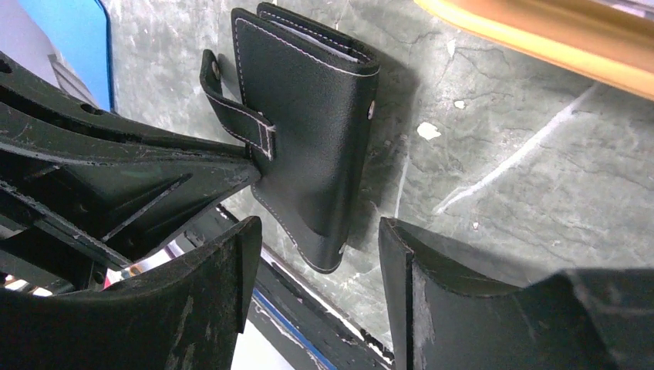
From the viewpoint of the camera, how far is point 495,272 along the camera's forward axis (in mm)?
122

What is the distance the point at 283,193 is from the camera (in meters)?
0.168

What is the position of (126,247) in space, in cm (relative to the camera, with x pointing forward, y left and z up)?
(16.6, 10.4, -3.2)

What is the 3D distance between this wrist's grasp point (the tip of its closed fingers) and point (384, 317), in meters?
0.071

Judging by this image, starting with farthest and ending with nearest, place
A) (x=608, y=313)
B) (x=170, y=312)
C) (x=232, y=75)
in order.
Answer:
(x=232, y=75) > (x=170, y=312) > (x=608, y=313)

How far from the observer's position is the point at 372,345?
0.655 ft

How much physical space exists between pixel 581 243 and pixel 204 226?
29.5 cm

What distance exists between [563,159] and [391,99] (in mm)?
59

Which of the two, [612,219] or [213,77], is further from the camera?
[213,77]

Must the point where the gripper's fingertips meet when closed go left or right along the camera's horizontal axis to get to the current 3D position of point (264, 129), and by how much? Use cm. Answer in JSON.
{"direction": "left", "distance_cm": 2.5}

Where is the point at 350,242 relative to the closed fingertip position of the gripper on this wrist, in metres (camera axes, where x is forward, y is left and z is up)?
(0.027, -0.015, -0.012)

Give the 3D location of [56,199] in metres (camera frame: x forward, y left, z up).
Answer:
(0.138, 0.116, -0.007)

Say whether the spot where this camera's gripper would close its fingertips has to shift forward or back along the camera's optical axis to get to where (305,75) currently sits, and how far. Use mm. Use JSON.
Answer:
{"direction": "back", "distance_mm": 29}

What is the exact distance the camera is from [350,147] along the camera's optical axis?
122 mm

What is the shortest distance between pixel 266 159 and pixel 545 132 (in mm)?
120

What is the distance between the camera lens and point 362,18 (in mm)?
119

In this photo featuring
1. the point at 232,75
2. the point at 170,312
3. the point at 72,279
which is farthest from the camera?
the point at 232,75

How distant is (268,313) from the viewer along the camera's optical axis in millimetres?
282

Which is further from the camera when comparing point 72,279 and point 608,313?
point 72,279

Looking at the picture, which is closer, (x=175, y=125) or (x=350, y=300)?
(x=350, y=300)

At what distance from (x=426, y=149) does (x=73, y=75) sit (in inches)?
21.14

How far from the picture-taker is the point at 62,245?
0.502ft

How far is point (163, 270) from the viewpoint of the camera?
0.089 m

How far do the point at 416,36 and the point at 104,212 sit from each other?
0.517 ft

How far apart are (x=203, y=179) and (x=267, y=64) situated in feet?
0.230

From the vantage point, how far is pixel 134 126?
0.521ft

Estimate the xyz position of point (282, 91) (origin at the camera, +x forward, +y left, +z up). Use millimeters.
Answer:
(134, 20, 37)
